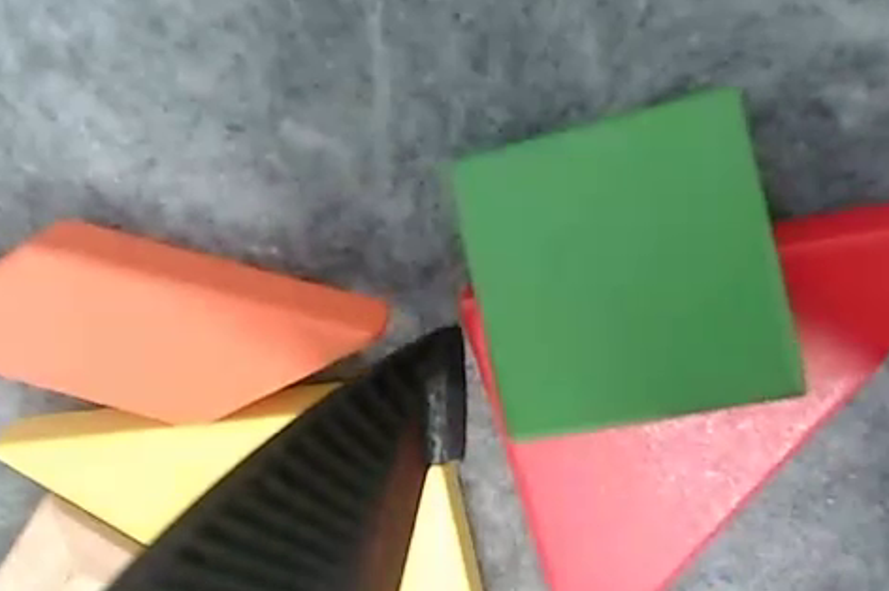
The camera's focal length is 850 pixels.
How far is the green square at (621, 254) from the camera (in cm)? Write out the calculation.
Physical span: about 3.4 cm
Opposite edges: (592, 125), (659, 416)
Span in pixels = sqrt((659 - 592)^2 + (416 - 125)^2) = 299 px
Depth = focal length * physical span / span in pixels = 850 * 3.4 / 299 = 9.7 cm
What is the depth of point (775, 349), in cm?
9.2
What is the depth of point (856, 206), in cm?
11.0
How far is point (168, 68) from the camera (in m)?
0.116
